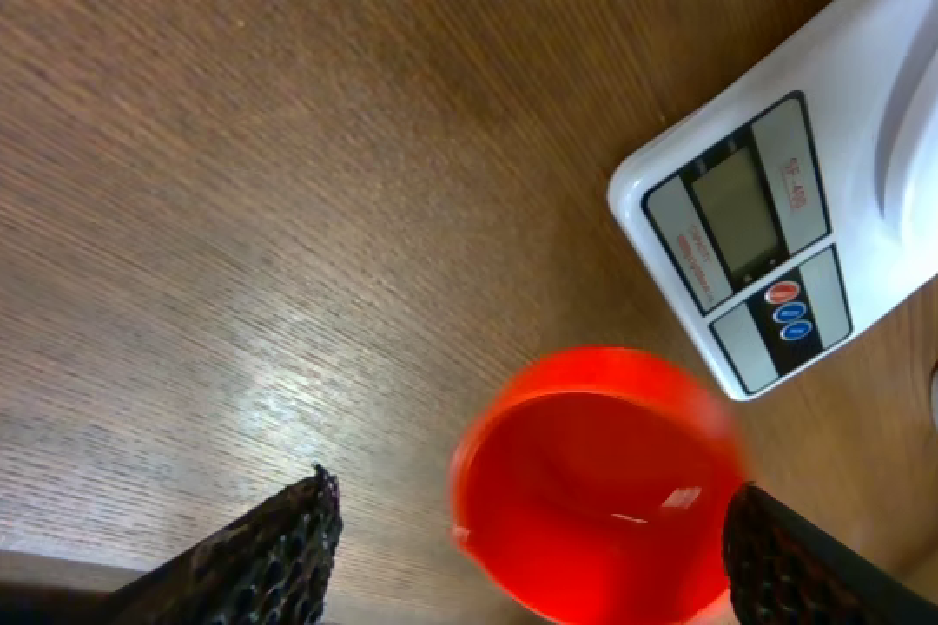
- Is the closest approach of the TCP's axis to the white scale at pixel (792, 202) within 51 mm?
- Nope.
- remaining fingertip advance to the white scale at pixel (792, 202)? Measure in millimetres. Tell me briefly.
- Approximately 117 mm.
